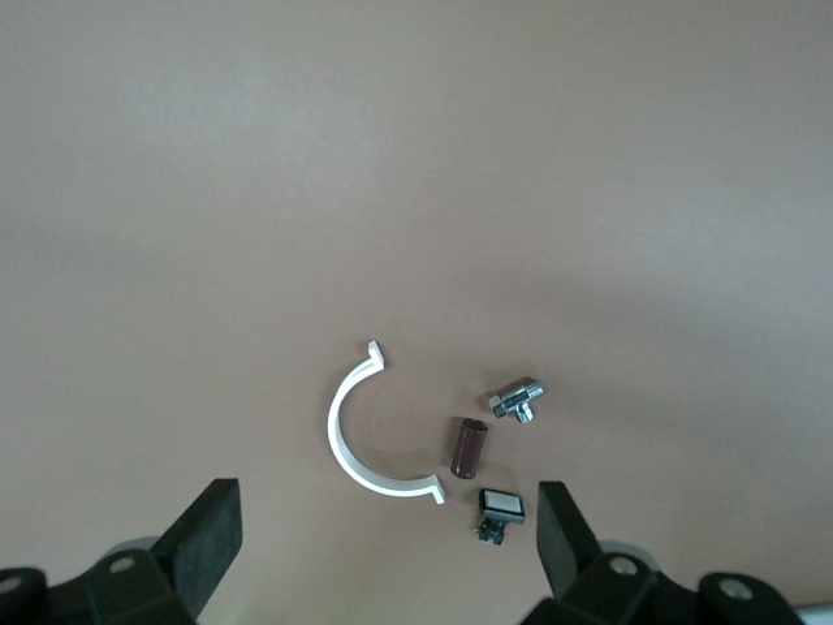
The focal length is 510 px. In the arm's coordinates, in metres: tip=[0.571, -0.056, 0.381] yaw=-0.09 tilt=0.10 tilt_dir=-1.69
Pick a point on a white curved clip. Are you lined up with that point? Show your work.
White curved clip: at (392, 487)
Going straight down, the gripper lands at: (411, 309)
Offset right in the picture ≈ -0.027 m
Offset up in the picture ≈ -0.202 m
Picture right, in the arm's axes = (cos(yaw), sin(yaw)) = (cos(-0.09), sin(-0.09)) = (0.996, -0.090)
Picture up, in the arm's axes = (-sin(yaw), cos(yaw)) = (0.090, 0.996)
Move = offset right × picture right + offset up × picture up = -0.027 × (0.996, -0.090) + (-0.202) × (0.090, 0.996) = (-0.045, -0.199) m
Target = tip + move = (0.571, -0.056) + (-0.045, -0.199) = (0.526, -0.255) m
Length of the move = √((-0.045)² + (-0.199)²) = 0.204 m
Lined up (within 0.02 m)? 0.204 ≥ 0.02, so no
